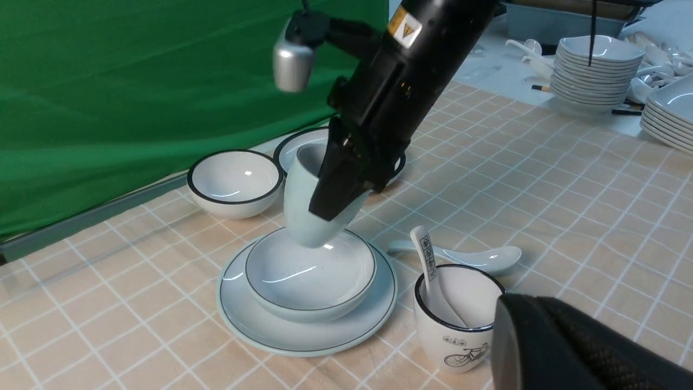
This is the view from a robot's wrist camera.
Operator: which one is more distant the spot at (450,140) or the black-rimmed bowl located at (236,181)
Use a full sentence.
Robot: Of the spot at (450,140) and the black-rimmed bowl located at (236,181), the one sitting further away is the spot at (450,140).
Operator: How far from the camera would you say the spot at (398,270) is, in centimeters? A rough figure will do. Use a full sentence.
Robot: The spot at (398,270) lies at roughly 54 centimeters from the camera.
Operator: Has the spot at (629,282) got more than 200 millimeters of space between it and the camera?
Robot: yes
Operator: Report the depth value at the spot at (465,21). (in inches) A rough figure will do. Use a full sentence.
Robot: From the lens, the spot at (465,21) is about 12 inches away.
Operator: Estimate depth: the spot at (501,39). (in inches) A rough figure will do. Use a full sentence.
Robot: The z-distance from the camera to the spot at (501,39) is 50 inches.
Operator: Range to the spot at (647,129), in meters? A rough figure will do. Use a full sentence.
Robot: The z-distance from the camera to the spot at (647,129) is 0.80 meters.
